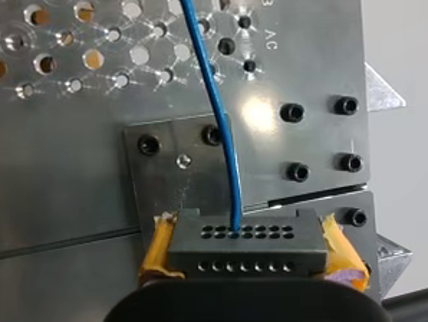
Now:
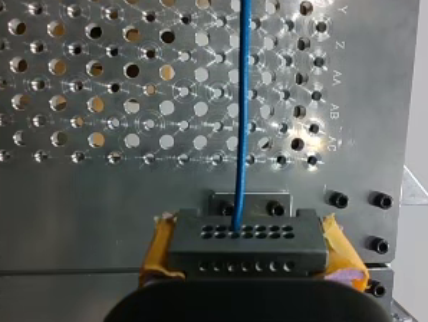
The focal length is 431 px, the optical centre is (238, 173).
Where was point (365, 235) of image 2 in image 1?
[331, 152]
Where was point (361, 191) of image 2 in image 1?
[318, 98]
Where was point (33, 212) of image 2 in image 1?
out of view
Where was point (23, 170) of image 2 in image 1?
out of view
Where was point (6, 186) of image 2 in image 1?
out of view
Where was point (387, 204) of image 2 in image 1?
[351, 109]
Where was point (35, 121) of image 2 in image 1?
out of view
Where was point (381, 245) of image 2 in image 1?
[352, 161]
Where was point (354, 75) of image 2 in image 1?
out of view
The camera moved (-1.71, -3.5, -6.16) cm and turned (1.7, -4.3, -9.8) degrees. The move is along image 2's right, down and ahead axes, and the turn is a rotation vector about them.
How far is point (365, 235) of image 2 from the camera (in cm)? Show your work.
Same point in image 1: (331, 152)
Lens distortion: small
Without the rotation = (331, 152) rotated by (-1.7, 4.3, 9.8) degrees = (366, 184)
Disparity in y = 184 - 235 = -51 px
Pixels from centre = 184 - 173 = 11 px
Depth = (focal length * move down - pixels from centre * move ahead) / disparity = (431 * (-3.5) - 11 * (-6.16)) / (-51) = (-1508.5 - (-67.76)) / (-51) = -1440.74 / (-51) = 28.2 cm
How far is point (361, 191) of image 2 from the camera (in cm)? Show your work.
Same point in image 1: (318, 98)
Lens distortion: small
Without the rotation = (318, 98) rotated by (-1.7, 4.3, 9.8) degrees = (362, 127)
Disparity in y = 127 - 191 = -64 px
Pixels from centre = 127 - 173 = -46 px
Depth = (focal length * move down - pixels from centre * move ahead) / disparity = (431 * (-3.5) - (-46) * (-6.16)) / (-64) = (-1508.5 - 283.36) / (-64) = -1791.86 / (-64) = 28.0 cm
